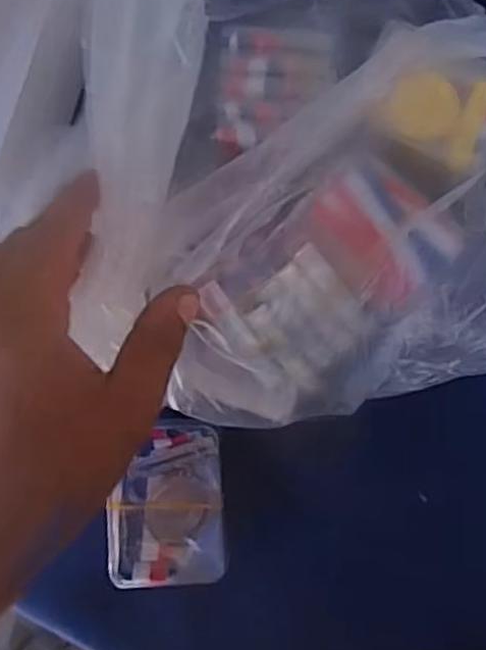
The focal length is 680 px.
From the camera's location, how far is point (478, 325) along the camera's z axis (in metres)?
0.31

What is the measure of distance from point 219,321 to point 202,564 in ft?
0.42

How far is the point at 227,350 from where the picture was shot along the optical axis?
0.31 meters

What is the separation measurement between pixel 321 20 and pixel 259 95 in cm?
4.6

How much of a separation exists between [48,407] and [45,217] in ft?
0.22

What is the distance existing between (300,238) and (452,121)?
103 millimetres

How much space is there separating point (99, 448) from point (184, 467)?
0.10m

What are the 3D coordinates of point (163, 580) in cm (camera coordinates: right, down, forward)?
(-3.8, 12.6, 34.9)

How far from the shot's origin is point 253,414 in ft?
1.07

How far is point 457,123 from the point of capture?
32.8cm

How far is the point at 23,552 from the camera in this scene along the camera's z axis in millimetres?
254

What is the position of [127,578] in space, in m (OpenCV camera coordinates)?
(-0.055, 0.124, 0.350)

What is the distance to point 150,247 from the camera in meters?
0.29

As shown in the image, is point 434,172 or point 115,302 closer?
point 115,302

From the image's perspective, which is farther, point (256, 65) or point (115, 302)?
point (256, 65)

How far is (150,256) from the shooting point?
0.952 feet

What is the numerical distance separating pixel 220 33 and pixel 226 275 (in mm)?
123

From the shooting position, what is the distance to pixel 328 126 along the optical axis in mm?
286

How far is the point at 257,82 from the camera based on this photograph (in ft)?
1.07

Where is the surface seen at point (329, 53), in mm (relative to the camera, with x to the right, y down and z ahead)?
(42, -131, 322)
